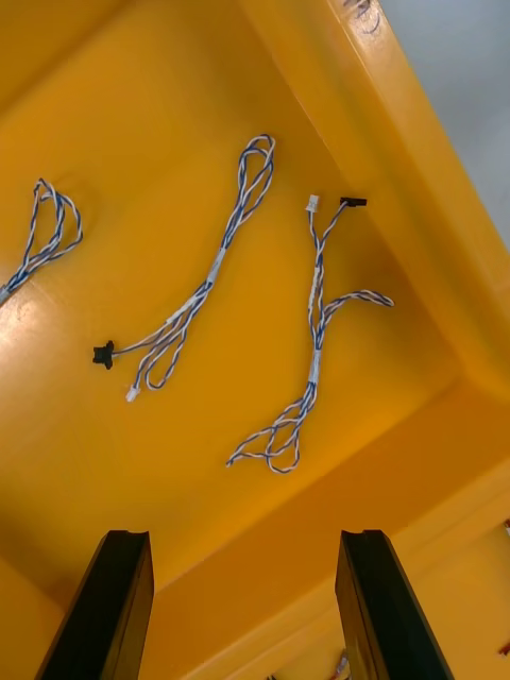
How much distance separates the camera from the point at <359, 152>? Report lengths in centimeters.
Close to 20.1 centimeters.
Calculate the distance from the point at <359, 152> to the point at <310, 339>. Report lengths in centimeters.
That's roughly 10.1 centimeters.
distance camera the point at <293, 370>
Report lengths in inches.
9.7 inches.
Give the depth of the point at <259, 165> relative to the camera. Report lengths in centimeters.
Close to 21.3 centimeters.
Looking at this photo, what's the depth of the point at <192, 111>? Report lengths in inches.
That's 8.1 inches.
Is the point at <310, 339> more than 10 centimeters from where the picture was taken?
yes
